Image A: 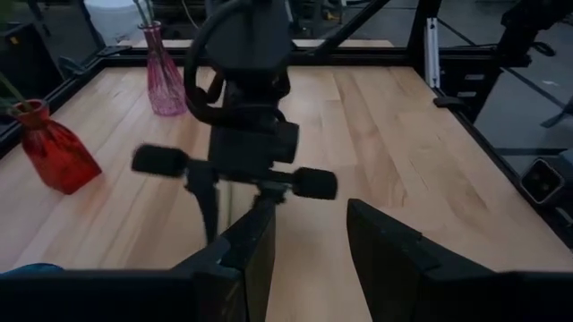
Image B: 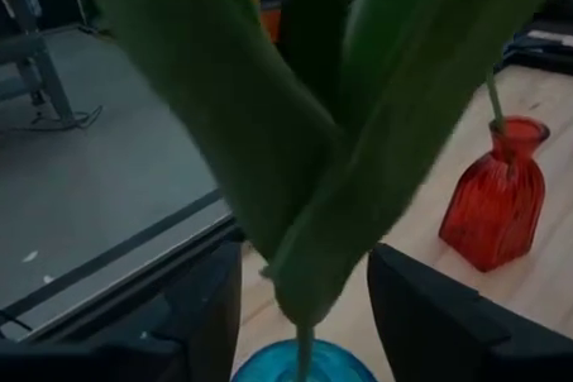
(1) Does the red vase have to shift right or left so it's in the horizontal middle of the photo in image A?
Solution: right
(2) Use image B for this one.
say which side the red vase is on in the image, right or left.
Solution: right
